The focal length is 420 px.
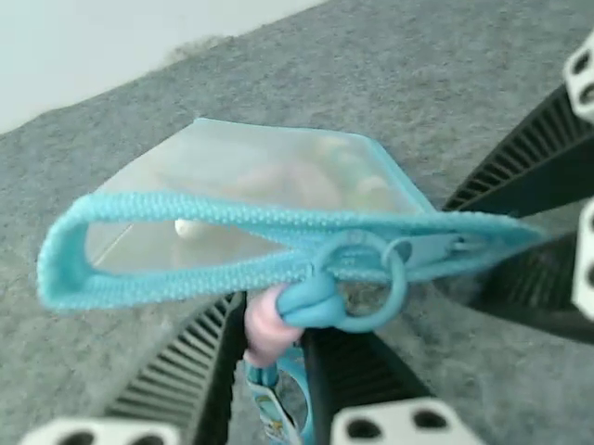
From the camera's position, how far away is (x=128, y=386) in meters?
0.085

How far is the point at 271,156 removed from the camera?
27.4 cm

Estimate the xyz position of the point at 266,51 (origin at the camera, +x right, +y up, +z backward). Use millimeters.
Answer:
(-28, 168, -411)

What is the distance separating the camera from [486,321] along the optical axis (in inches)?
7.68

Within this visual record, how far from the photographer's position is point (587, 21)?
0.322 metres

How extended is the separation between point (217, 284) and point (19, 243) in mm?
273

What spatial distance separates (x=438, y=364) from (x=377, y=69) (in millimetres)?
249

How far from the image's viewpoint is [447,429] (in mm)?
72

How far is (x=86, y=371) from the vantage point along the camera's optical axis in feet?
0.741

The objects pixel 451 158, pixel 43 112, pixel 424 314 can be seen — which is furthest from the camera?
pixel 43 112

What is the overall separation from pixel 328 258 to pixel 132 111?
0.348 m

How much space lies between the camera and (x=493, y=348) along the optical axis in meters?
0.187

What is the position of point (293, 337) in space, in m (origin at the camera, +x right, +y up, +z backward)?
(0.000, -0.029, -0.107)

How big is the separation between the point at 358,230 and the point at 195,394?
0.053 metres

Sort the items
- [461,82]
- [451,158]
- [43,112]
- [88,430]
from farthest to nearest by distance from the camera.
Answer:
[43,112], [461,82], [451,158], [88,430]

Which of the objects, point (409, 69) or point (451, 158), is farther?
point (409, 69)

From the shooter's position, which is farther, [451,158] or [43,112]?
[43,112]

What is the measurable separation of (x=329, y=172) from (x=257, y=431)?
14.5cm

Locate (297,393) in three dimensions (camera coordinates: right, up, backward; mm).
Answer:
(1, -76, -187)

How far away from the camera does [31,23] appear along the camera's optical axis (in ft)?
1.190

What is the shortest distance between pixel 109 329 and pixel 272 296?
171mm

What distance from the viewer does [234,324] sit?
0.110 meters

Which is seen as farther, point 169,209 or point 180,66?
point 180,66
